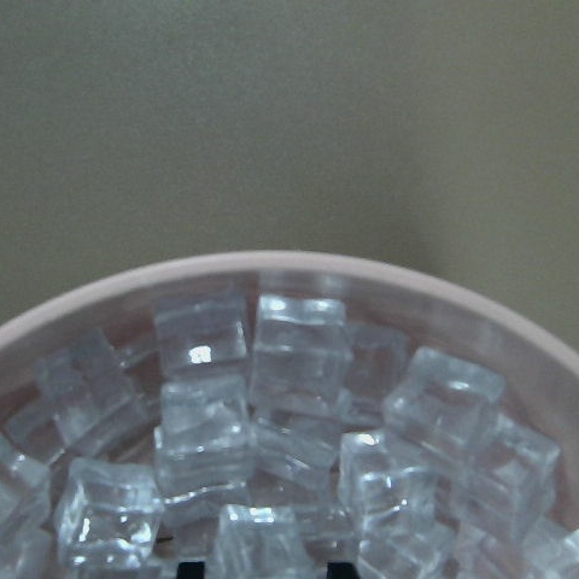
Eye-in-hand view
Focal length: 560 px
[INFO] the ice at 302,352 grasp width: 0.024 m.
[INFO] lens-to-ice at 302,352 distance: 0.136 m.
